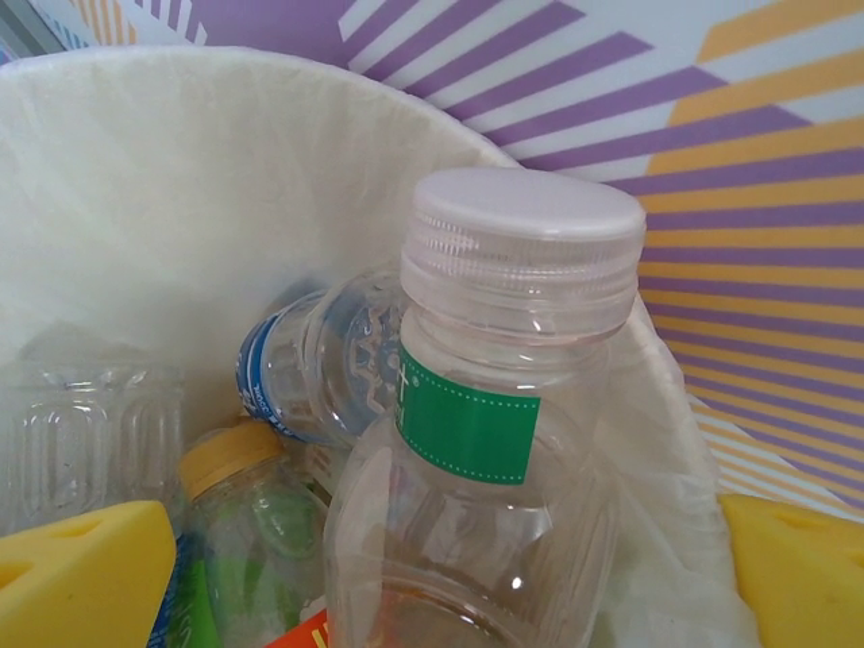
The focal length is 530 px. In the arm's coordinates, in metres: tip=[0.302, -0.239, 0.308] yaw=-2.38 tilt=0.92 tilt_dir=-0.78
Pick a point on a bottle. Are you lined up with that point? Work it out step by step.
Bottle: at (473, 523)
Where the gripper would land if lowered straight down: (436, 532)
Offset right in the picture ≈ 0.007 m
Offset up in the picture ≈ 0.002 m
Picture right, in the arm's axes = (cos(yaw), sin(yaw)) = (cos(-2.38), sin(-2.38)) = (-0.724, -0.690)
Picture up, in the arm's axes = (-sin(yaw), cos(yaw)) = (0.690, -0.724)
Move = offset right × picture right + offset up × picture up = 0.007 × (-0.724, -0.690) + 0.002 × (0.690, -0.724) = (-0.004, -0.006) m
New position = tip + move = (0.302, -0.239) + (-0.004, -0.006) = (0.298, -0.245) m
Distance to move = √((-0.004)² + (-0.006)²) = 0.007 m
Lined up (within 0.02 m)? 0.007 < 0.02, so yes
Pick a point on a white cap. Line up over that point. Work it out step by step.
White cap: at (520, 253)
Where the gripper would land if lowered straight down: (436, 532)
Offset right in the picture ≈ 0.016 m
Offset up in the picture ≈ 0.040 m
Picture right, in the arm's axes = (cos(yaw), sin(yaw)) = (cos(-2.38), sin(-2.38)) = (-0.724, -0.690)
Picture up, in the arm's axes = (-sin(yaw), cos(yaw)) = (0.690, -0.724)
Move = offset right × picture right + offset up × picture up = 0.016 × (-0.724, -0.690) + 0.040 × (0.690, -0.724) = (0.016, -0.040) m
New position = tip + move = (0.302, -0.239) + (0.016, -0.040) = (0.318, -0.279) m
Distance to move = √(0.016² + (-0.040)²) = 0.043 m
Already lined up (within 0.02 m)? 0.043 ≥ 0.02, so no
